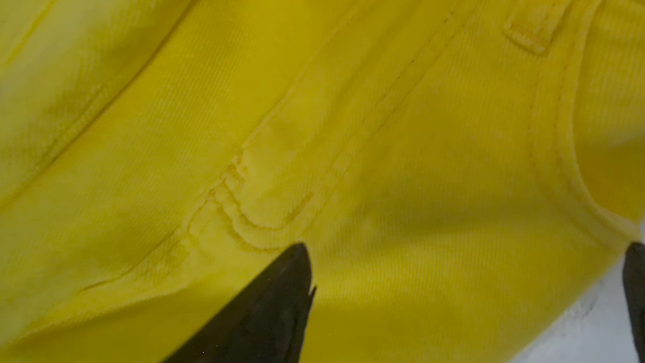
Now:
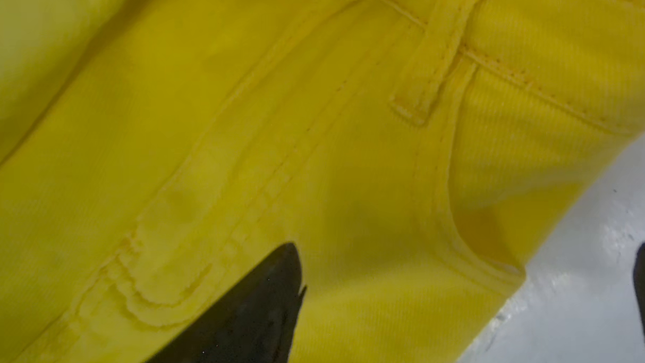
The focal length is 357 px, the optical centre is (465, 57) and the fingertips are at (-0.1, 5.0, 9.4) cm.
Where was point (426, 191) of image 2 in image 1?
[547, 124]
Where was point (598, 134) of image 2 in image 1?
out of view
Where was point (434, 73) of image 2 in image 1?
out of view
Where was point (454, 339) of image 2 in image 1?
[559, 293]
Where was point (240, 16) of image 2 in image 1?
out of view
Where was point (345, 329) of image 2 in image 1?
[441, 272]
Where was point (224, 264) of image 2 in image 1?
[325, 193]
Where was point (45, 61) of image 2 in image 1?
out of view
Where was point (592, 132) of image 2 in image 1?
out of view
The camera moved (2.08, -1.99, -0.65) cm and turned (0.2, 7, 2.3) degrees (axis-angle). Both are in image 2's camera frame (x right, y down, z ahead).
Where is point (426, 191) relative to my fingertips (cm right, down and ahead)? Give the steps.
Match in image 1: (547, 124)
Lens distortion: small
Without the rotation = (547, 124) rotated by (-0.2, -7, -2.3) degrees = (505, 121)
Shift in x = 505 - 426 = 79 px
Pixels from centre = 505 - 465 = 40 px
Depth = (focal length * move right - pixels from centre * move ahead) / shift = (357 * 2.08 - 40 * (-0.65)) / 79 = (742.56 - (-26)) / 79 = 768.56 / 79 = 9.7 cm
Right of the camera ~ -1.0 cm
Down from the camera ~ 3.4 cm
Offset = (right, down, depth) - fingertips = (-1.0, 3.4, 9.7) - (-0.1, 5.0, 9.4) = (-0.9, -1.6, 0.3) cm
Between the fingers? maybe
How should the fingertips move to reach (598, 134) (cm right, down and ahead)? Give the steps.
Match in image 1: out of view, so can't triangulate
Depth by eye ~ 9.0 cm
Right of the camera ~ 3.4 cm
Down from the camera ~ 1.8 cm
Offset = (right, down, depth) - fingertips = (3.4, 1.8, 9.0) - (-0.1, 5.0, 9.4) = (3.5, -3.2, -0.4) cm
Between the fingers? no
